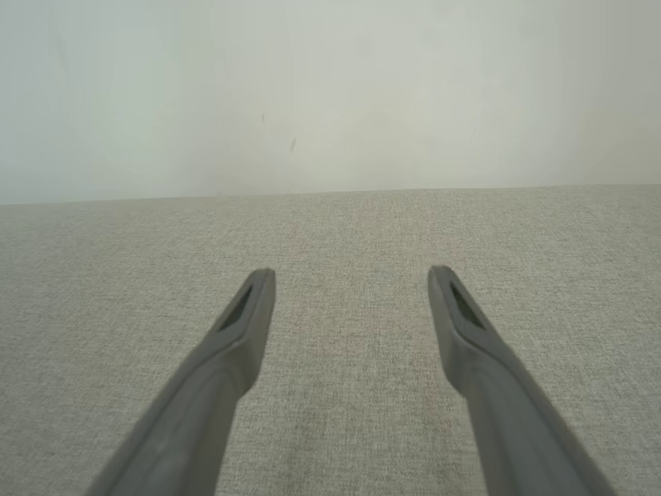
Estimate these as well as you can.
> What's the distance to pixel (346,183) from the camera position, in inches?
21.0 inches.
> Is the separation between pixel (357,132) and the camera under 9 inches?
No.
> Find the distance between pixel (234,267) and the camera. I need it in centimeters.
25.9 centimeters.
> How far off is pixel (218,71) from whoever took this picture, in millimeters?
484 millimeters.
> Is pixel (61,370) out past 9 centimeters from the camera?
Yes.
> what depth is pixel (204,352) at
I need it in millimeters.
82 millimeters.
